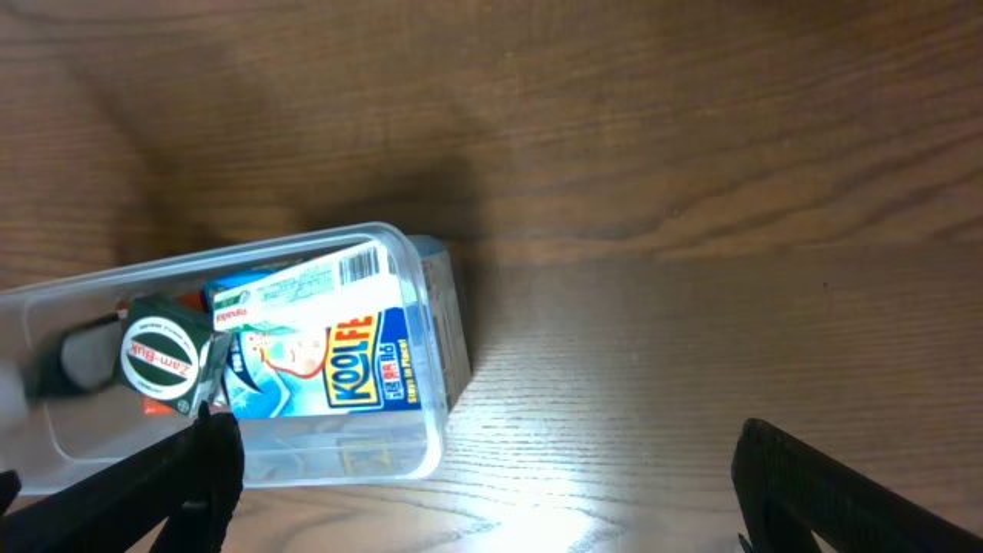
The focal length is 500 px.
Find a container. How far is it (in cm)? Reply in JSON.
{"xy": [86, 430], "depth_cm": 36.7}
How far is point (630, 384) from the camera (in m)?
0.318
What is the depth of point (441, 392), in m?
0.263
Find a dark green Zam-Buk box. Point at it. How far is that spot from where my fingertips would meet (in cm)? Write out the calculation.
Where the fingertips would meet: pixel (485, 457), depth ≈ 9.5 cm
Dark green Zam-Buk box: pixel (172, 352), depth ≈ 32.1 cm
Forward = object depth − fingertip depth = 32.1 − 9.5 = 22.6 cm
Right of the fingertips ≈ -20.4 cm
Down from the fingertips ≈ 1.6 cm
Straight-line distance = √(forward² + right² + down²) = √(22.6² + (-20.4)² + 1.6²) = 30.5 cm
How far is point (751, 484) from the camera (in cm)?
9.0
